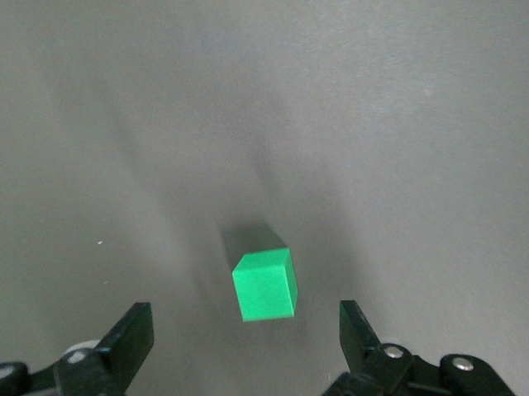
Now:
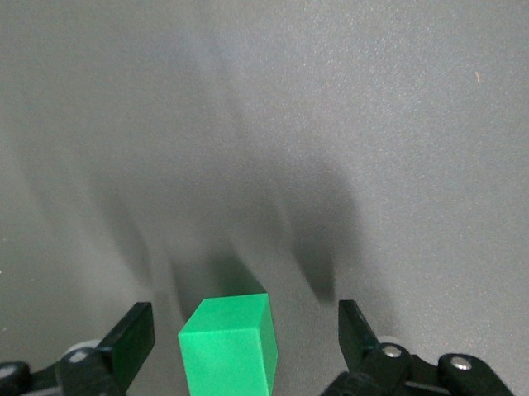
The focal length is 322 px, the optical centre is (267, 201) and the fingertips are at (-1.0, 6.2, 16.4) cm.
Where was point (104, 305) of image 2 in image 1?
[171, 265]
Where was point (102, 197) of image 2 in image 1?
[166, 186]
